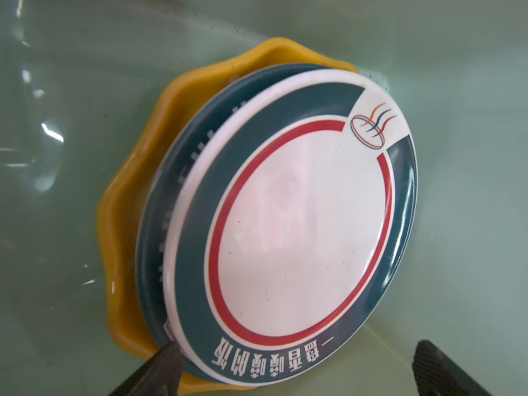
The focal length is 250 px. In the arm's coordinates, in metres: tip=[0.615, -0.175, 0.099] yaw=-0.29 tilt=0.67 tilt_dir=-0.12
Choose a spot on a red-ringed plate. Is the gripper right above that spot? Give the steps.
Red-ringed plate: pixel (306, 224)
Spot straight below the gripper: (243, 292)
Offset right in the picture ≈ 0.042 m
Offset up in the picture ≈ 0.023 m
Picture right, in the arm's axes = (cos(yaw), sin(yaw)) = (cos(-0.29), sin(-0.29)) = (0.958, -0.286)
Picture up, in the arm's axes = (-sin(yaw), cos(yaw)) = (0.286, 0.958)
Move = offset right × picture right + offset up × picture up = 0.042 × (0.958, -0.286) + 0.023 × (0.286, 0.958) = (0.047, 0.010) m
Goal = tip + move = (0.615, -0.175) + (0.047, 0.010) = (0.662, -0.165) m
Distance to move = √(0.047² + 0.010²) = 0.048 m
Lined up (within 0.02 m)? 0.048 ≥ 0.02, so no
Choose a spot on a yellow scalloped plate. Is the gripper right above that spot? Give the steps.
Yellow scalloped plate: pixel (130, 231)
Spot straight below the gripper: (243, 292)
Offset right in the picture ≈ -0.040 m
Offset up in the picture ≈ 0.039 m
Picture right, in the arm's axes = (cos(yaw), sin(yaw)) = (cos(-0.29), sin(-0.29)) = (0.958, -0.286)
Picture up, in the arm's axes = (-sin(yaw), cos(yaw)) = (0.286, 0.958)
Move = offset right × picture right + offset up × picture up = -0.040 × (0.958, -0.286) + 0.039 × (0.286, 0.958) = (-0.027, 0.049) m
Goal = tip + move = (0.615, -0.175) + (-0.027, 0.049) = (0.588, -0.126) m
Distance to move = √((-0.027)² + 0.049²) = 0.056 m
Lined up (within 0.02 m)? 0.056 ≥ 0.02, so no
